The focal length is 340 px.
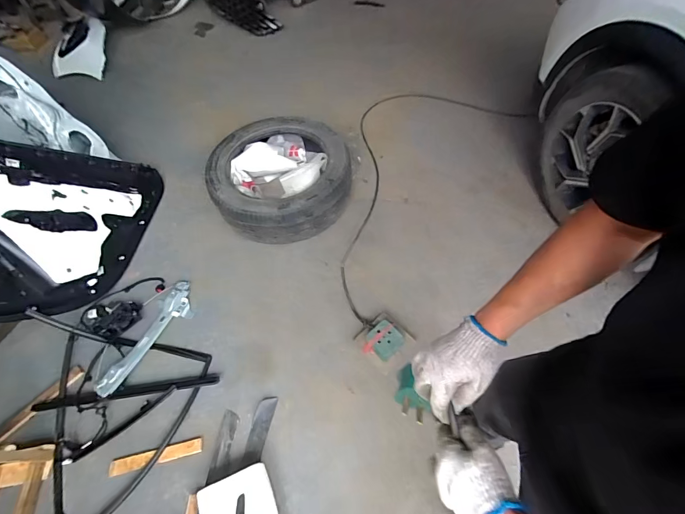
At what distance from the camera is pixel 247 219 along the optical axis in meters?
1.486

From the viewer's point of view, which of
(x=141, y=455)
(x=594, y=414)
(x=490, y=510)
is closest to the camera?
(x=594, y=414)

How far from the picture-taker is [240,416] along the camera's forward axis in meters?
1.226

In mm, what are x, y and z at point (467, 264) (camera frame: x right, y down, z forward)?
(589, 35, 1580)

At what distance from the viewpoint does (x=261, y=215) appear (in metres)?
1.459

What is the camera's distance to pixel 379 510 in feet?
3.483

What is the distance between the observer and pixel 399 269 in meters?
1.555

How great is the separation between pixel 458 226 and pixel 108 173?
1.765m

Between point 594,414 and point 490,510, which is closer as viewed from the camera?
point 594,414

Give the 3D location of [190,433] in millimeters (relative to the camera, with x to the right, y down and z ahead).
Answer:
(-546, 632, 1213)

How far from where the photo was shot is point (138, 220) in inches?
67.73

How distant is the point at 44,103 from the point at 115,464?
1.602 meters

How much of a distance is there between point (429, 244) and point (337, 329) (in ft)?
2.057

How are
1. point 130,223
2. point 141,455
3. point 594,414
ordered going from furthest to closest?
point 130,223, point 141,455, point 594,414

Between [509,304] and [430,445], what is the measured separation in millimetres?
928

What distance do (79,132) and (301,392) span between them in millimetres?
1719

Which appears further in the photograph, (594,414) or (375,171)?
(375,171)

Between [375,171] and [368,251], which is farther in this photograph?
[375,171]

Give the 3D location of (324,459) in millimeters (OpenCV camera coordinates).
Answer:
(-62, 694, 1154)

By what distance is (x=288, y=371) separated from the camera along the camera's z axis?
4.221 feet

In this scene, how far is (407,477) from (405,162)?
5.084 feet

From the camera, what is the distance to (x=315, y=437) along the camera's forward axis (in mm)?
1192

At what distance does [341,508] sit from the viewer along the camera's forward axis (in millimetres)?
1072
